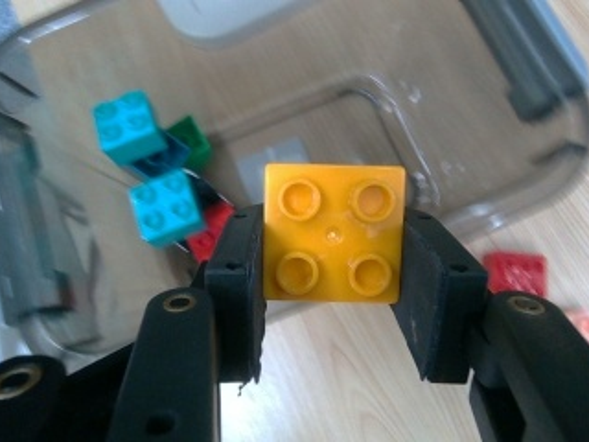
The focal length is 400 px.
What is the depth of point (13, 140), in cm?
18.8
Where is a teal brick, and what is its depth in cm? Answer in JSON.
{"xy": [129, 133], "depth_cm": 22.3}
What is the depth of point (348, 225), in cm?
10.1
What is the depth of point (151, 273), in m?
0.287
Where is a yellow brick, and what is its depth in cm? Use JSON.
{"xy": [334, 205], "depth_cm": 10.1}
